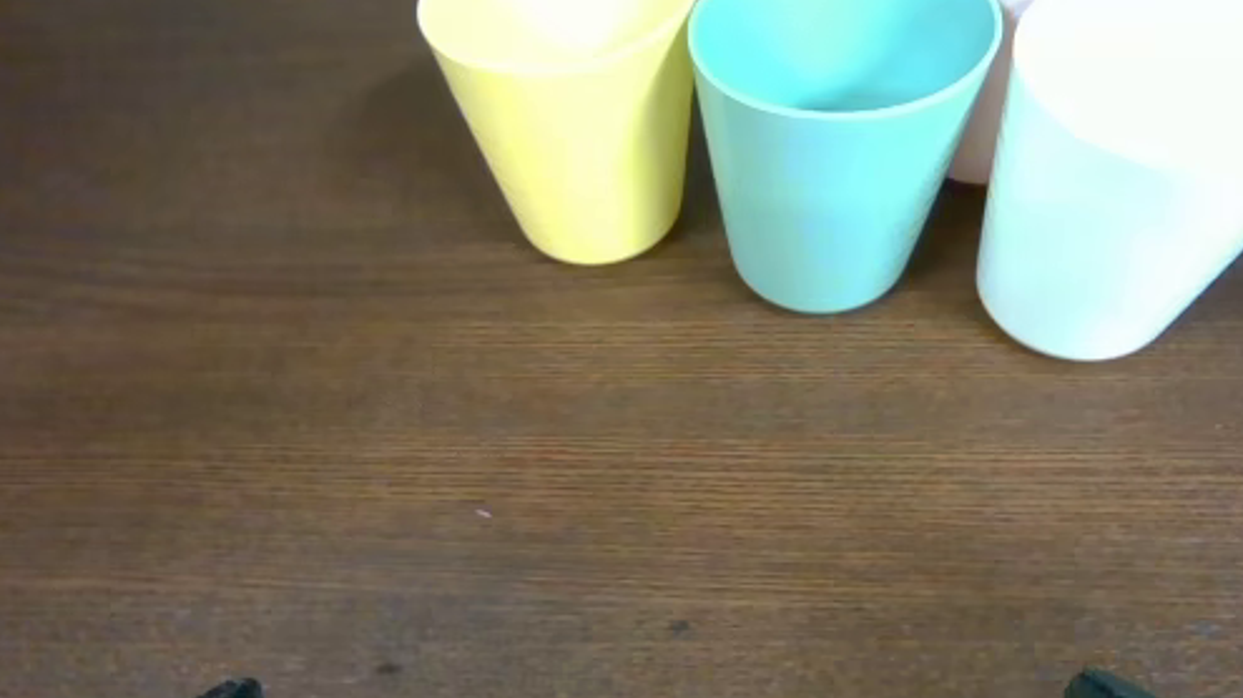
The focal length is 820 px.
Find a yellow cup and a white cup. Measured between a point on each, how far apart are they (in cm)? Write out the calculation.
Yellow cup: at (598, 207), depth ~ 25.2 cm
White cup: at (1194, 86), depth ~ 19.4 cm
Difference across the image ~ 14.9 cm
Depth difference = 25.2 - 19.4 = 5.8 cm
Total distance = sqrt(difference across the image**2 + depth difference**2) = sqrt(14.9**2 + 5.8**2) = 16.0 cm
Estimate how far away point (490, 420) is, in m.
0.251
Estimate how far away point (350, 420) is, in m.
0.255
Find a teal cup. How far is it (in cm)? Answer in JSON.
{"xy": [842, 61], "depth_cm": 24.6}
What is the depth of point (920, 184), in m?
0.212
